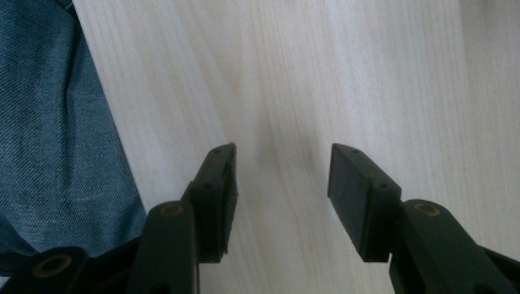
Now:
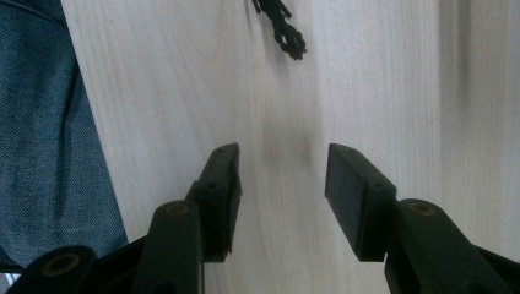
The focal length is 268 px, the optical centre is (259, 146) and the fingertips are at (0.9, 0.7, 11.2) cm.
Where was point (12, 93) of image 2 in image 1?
[12, 63]
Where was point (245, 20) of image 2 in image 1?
out of view
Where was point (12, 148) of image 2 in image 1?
[15, 118]
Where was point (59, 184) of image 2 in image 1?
[65, 152]
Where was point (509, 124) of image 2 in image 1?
out of view
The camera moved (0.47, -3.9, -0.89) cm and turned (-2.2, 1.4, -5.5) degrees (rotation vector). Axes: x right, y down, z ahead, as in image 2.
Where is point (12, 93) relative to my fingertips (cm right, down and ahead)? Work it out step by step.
In image 1: (12, 63)
Lens distortion: small
Without the rotation = (12, 63) rotated by (2.2, -1.4, 5.5) degrees = (6, 25)
Shift in y = 25 - 93 = -68 px
Pixels from centre = 25 - 146 = -121 px
Depth = (focal length * move down - pixels from centre * move ahead) / shift = (268 * (-3.9) - (-121) * (-0.89)) / (-68) = (-1045.2 - 107.69) / (-68) = -1152.89 / (-68) = 17.0 cm
Right of the camera = (x - centre x) * depth / focal length = (12 - 259) * 17.0 / 268 = -15.7 cm
Down from the camera = (y - centre y) * depth / focal length = (93 - 146) * 17.0 / 268 = -3.4 cm
From the fingertips = (right, down, depth) - fingertips = (-15.7, -3.4, 17.0) - (0.9, 0.7, 11.2) = (-16.6, -4.1, 5.8) cm
Between the fingers? no
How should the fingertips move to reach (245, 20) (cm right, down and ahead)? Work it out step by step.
In image 1: out of view, so can't triangulate
Depth: about 11.7 cm
Right of the camera = (x - centre x) * depth / focal length = (245 - 259) * 11.7 / 268 = -0.6 cm
Down from the camera = (y - centre y) * depth / focal length = (20 - 146) * 11.7 / 268 = -5.5 cm
From the fingertips = (right, down, depth) - fingertips = (-0.6, -5.5, 11.7) - (0.9, 0.7, 11.2) = (-1.5, -6.2, 0.5) cm
Between the fingers? no
